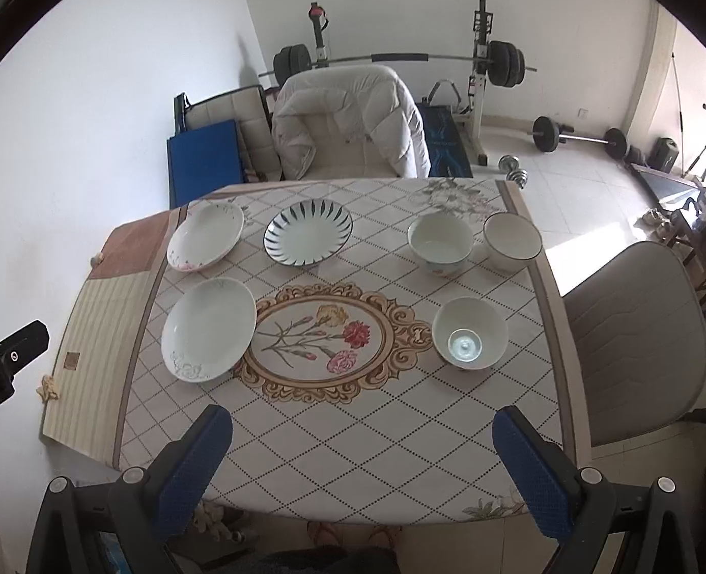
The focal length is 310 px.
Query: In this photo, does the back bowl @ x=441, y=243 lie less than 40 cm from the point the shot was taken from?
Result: No.
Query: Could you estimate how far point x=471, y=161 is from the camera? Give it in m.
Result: 1.747 m.
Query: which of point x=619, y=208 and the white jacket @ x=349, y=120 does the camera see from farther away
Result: Point x=619, y=208.
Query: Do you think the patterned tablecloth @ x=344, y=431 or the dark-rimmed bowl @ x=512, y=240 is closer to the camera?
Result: The patterned tablecloth.
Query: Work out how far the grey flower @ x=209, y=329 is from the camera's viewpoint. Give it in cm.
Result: 52.3 cm.
